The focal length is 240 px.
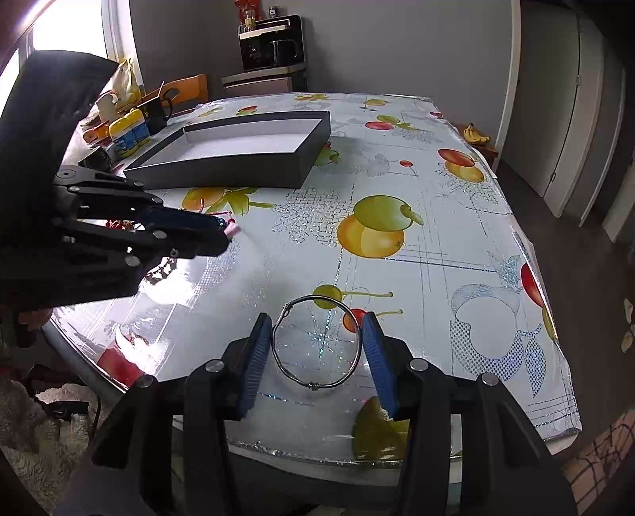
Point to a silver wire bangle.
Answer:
(317,341)

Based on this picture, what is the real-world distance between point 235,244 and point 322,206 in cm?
8.5

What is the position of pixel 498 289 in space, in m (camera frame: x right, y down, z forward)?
(0.139, 0.023, 0.146)

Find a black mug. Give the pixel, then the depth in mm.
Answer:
[155,111], 523 mm

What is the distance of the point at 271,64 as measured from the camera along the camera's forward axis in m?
1.055

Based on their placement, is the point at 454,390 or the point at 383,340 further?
the point at 383,340

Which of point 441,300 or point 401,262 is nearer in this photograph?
point 441,300

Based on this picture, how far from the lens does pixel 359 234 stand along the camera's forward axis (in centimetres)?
19.4

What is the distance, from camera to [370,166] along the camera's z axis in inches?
10.67

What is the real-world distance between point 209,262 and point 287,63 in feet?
4.594

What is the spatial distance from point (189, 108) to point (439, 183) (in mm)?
981

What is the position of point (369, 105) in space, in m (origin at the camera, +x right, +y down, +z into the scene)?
(0.129, -0.367, 0.485)

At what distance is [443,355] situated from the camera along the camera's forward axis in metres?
0.123

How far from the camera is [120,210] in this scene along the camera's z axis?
118mm

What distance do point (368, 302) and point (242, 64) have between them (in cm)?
168.7

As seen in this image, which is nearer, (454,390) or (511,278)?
(454,390)

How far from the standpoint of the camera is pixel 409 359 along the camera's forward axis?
8.1cm

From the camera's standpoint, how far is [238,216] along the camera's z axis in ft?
0.731

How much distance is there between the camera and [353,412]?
0.353 feet
